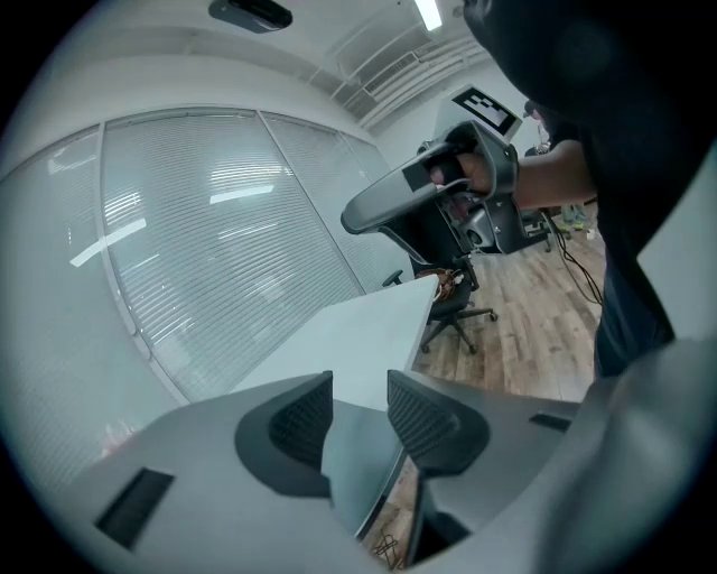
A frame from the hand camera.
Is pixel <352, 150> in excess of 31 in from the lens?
yes
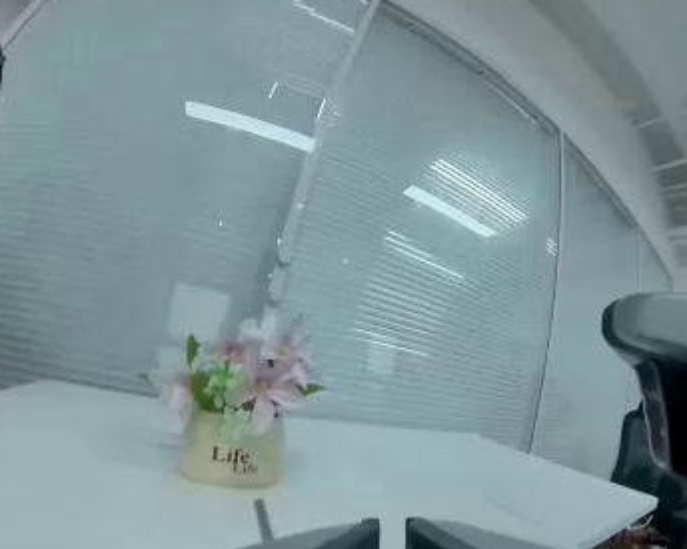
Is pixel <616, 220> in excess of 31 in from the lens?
yes
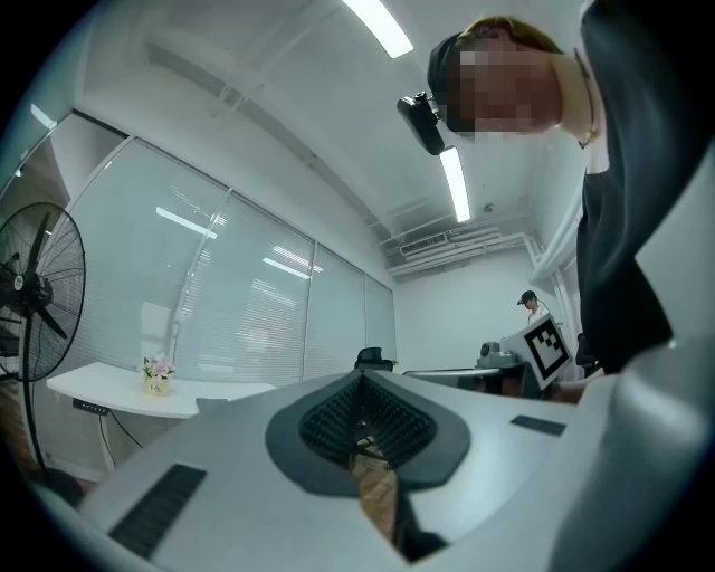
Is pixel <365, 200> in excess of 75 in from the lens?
yes
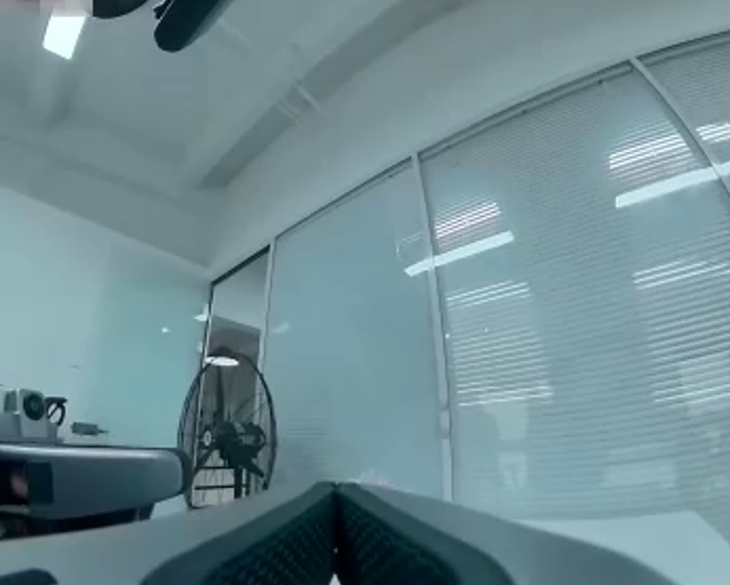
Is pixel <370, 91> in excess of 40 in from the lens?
yes
